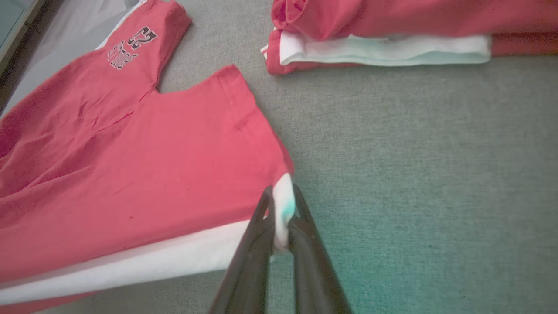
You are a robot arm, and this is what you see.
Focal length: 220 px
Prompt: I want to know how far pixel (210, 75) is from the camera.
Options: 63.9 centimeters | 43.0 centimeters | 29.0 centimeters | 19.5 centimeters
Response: 19.5 centimeters

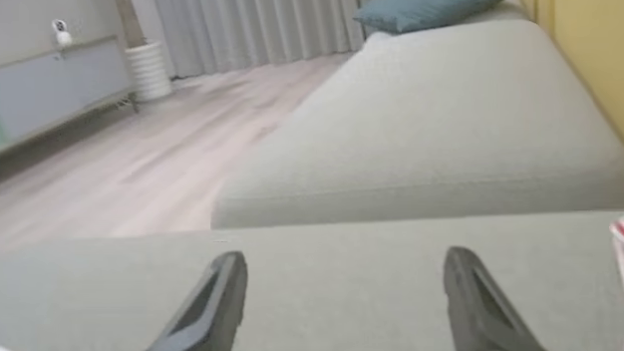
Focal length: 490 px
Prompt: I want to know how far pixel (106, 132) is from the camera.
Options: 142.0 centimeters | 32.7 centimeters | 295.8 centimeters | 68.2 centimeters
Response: 295.8 centimeters

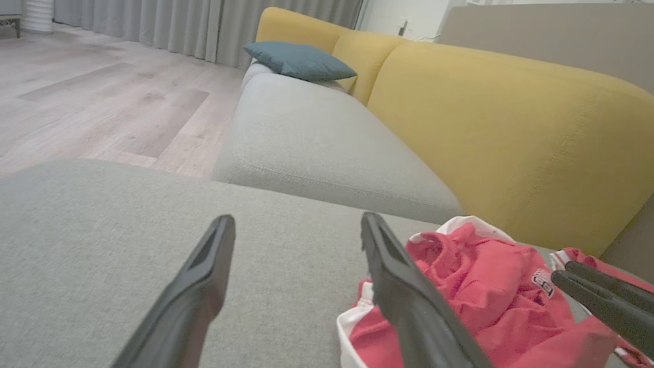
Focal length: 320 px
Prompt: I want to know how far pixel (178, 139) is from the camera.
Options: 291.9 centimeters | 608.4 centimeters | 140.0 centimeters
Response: 140.0 centimeters

